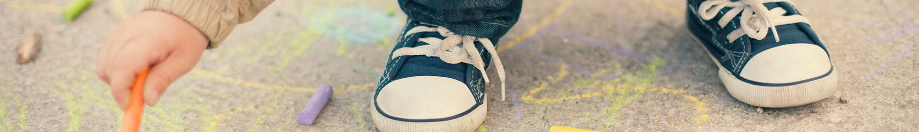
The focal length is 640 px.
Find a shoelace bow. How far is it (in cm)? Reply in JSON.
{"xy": [454, 51], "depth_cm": 40.2}
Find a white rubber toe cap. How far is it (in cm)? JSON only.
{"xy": [425, 98], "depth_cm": 37.0}
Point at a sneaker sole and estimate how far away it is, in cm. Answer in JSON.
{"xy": [774, 91], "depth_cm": 37.9}
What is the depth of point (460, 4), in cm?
39.2
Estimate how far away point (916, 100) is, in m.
0.391
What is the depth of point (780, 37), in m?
0.394
